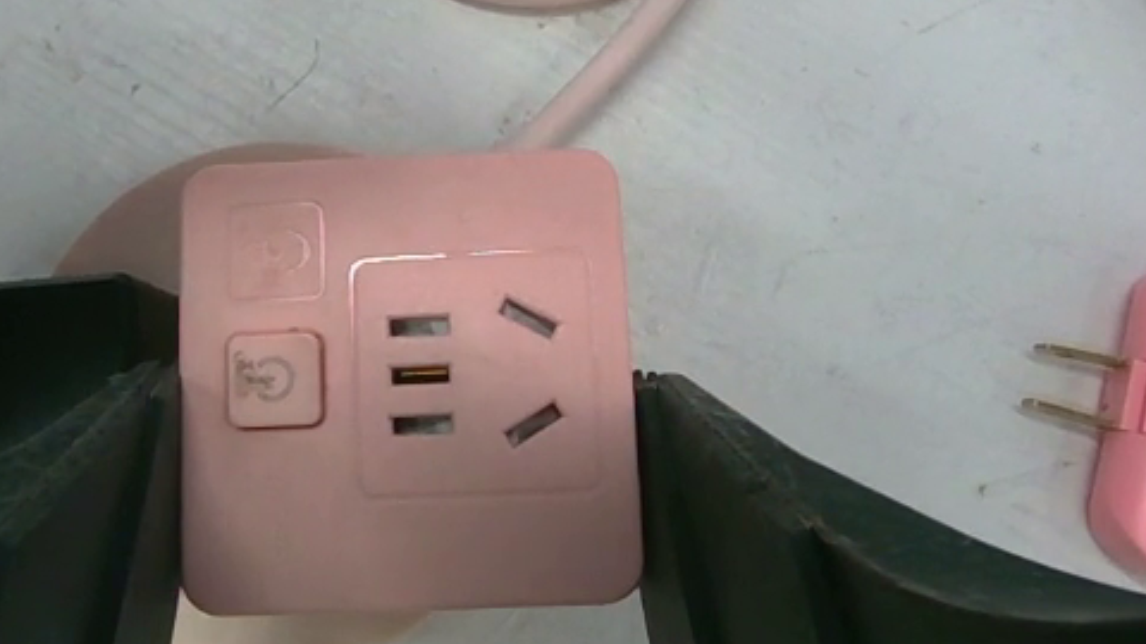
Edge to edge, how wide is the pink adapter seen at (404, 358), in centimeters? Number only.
5.7
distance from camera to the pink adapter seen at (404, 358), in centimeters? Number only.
13.4
